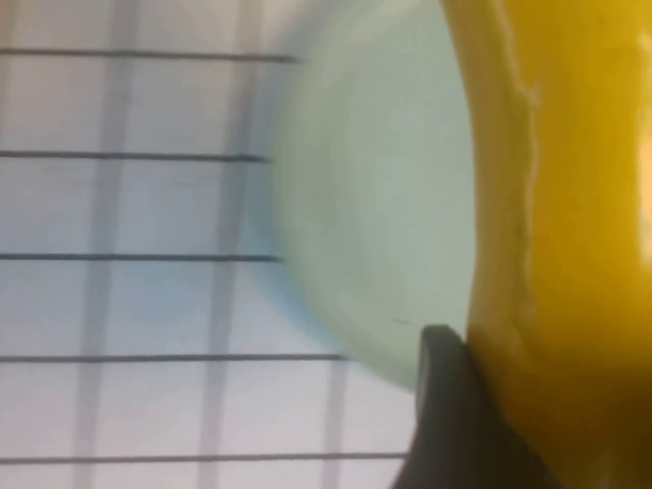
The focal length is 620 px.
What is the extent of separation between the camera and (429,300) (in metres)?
0.248

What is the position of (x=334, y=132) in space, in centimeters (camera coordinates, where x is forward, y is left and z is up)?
(24.6, -0.4, 5.0)

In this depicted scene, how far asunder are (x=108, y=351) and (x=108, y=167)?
0.243 feet

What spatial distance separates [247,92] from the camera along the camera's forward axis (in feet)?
0.817

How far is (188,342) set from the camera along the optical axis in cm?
25.0

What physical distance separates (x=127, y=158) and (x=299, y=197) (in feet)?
0.233

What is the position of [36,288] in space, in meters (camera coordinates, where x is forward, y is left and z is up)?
(0.248, 0.115, -0.012)

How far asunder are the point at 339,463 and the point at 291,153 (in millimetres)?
126

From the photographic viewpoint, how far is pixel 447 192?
24.7 centimetres

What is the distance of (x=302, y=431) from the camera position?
0.824 ft

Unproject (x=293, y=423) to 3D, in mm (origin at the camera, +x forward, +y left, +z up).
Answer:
(251, 12, -67)

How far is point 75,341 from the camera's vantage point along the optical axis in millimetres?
249

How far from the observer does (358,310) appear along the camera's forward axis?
0.810ft

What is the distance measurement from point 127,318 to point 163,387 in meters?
0.031

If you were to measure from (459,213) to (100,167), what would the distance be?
0.145 meters

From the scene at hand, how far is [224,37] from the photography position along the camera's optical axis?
0.823 ft

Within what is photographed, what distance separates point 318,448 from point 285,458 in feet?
0.045

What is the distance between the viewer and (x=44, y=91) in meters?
0.250
